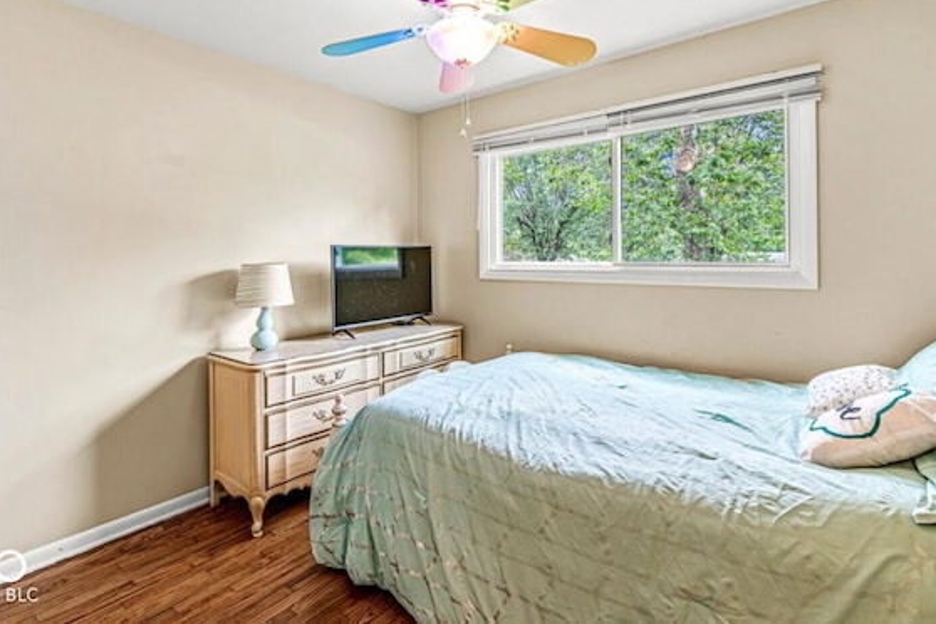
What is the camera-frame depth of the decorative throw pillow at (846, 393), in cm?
167.2
